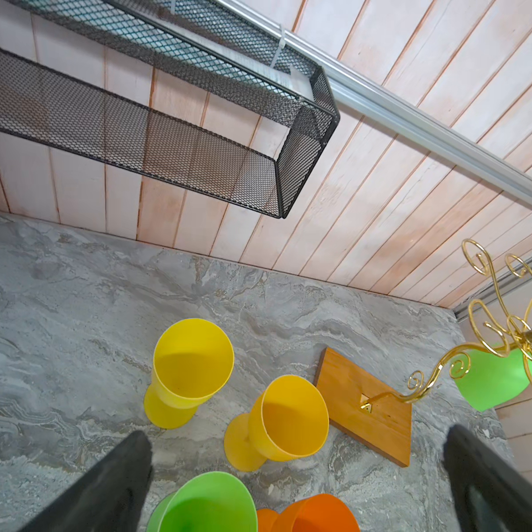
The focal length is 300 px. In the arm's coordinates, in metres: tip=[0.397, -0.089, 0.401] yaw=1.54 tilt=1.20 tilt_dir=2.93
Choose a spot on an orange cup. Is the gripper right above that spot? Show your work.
Orange cup: pixel (315, 514)
Going straight down, the gripper lands at: (157, 519)
Error right in the image ≈ 0.155 m
Error up in the image ≈ 0.001 m
Image right, in the arm's axes = (cos(yaw), sin(yaw)) = (cos(1.54), sin(1.54)) = (0.031, 1.000)
Image up, in the arm's axes = (-sin(yaw), cos(yaw)) = (-1.000, 0.031)
Move = error right * image right + error up * image up = 0.155 * (0.031, 1.000) + 0.001 * (-1.000, 0.031) = (0.004, 0.155) m
Target = tip + move = (0.397, -0.089) + (0.004, 0.155) = (0.401, 0.066) m
Length of the move = sqrt(0.004^2 + 0.155^2) = 0.155 m
Lined up (within 0.02 m)? 0.155 >= 0.02, so no
